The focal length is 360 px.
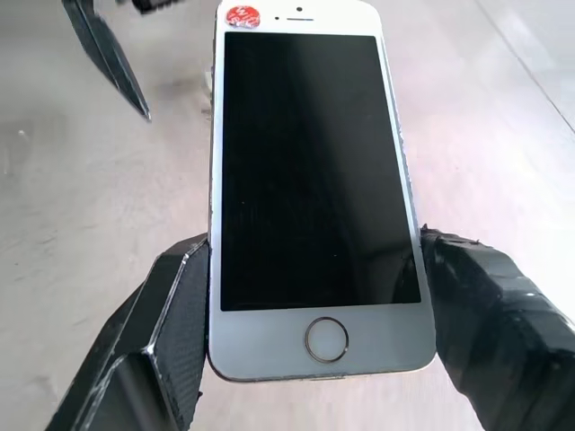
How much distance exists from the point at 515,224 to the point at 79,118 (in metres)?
0.26

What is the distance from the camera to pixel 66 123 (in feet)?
0.73

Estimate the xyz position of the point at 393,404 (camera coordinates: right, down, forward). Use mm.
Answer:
(46, 79, 147)

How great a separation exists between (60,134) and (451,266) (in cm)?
23.3

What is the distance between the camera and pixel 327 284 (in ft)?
0.30

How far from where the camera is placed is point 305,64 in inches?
4.42

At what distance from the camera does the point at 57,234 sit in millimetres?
188

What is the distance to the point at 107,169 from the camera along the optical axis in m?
0.21

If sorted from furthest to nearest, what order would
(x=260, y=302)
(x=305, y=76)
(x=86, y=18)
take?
(x=86, y=18), (x=305, y=76), (x=260, y=302)

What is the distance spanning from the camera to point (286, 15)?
0.12 m

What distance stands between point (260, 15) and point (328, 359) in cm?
10.9

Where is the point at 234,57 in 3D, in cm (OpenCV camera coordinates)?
(-1.5, -5.0, 11.1)

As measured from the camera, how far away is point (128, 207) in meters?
0.20

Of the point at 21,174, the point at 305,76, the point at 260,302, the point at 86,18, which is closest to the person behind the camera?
the point at 260,302

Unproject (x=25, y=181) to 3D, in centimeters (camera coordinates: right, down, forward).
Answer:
(-14.9, -2.0, 20.4)

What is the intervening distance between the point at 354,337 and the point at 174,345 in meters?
0.04

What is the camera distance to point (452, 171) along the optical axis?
0.20 metres

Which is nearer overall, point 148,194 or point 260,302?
point 260,302

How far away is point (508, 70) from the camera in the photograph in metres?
0.23

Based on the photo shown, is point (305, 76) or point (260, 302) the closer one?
point (260, 302)

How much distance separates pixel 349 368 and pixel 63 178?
0.20m

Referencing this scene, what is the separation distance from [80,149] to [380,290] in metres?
0.20

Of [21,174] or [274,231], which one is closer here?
[274,231]
